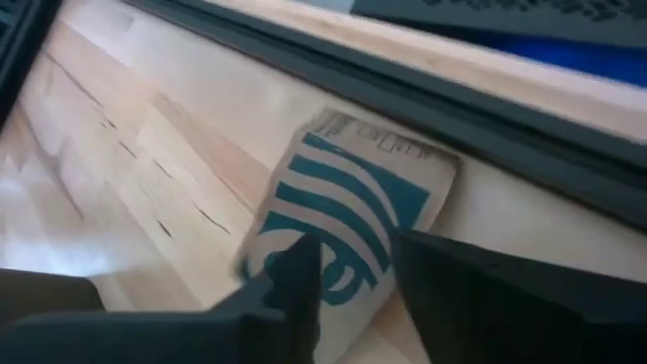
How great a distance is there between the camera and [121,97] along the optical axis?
30.0 centimetres

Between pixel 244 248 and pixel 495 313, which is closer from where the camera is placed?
pixel 495 313

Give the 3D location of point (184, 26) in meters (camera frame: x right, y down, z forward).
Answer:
(-0.116, -0.131, 0.270)

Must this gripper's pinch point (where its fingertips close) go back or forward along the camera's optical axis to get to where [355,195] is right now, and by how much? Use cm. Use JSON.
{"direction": "forward", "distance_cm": 3.6}

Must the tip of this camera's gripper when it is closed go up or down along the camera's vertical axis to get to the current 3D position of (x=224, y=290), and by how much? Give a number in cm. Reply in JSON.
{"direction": "down", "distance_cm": 4.1}

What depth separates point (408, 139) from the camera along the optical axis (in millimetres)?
145

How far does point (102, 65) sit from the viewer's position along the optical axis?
0.337m

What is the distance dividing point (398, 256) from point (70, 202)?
0.337 metres

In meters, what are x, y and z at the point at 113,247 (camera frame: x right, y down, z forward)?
(-0.164, 0.049, 0.253)

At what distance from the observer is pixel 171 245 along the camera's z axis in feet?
0.714

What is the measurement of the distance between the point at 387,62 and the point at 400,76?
0.42 inches

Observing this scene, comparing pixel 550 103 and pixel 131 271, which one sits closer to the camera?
pixel 550 103

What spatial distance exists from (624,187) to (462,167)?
50mm

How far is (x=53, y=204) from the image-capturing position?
0.326m

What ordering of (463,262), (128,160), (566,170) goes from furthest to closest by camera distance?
1. (128,160)
2. (566,170)
3. (463,262)

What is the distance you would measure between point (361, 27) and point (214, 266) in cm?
15.8

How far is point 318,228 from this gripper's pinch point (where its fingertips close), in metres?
0.042

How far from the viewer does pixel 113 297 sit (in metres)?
0.238

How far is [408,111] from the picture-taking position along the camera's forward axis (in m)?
0.141

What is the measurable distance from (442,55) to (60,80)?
1.464 ft

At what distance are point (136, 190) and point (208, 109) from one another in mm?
89

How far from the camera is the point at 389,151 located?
145 millimetres

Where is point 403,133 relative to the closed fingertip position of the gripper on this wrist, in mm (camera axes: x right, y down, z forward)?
(25, -41, 39)

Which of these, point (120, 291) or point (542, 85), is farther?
point (120, 291)

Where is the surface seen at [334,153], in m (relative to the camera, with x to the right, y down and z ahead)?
(0.004, -0.015, 0.156)

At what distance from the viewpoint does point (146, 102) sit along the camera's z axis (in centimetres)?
27.6

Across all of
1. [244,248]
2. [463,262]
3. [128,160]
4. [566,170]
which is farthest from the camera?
[128,160]
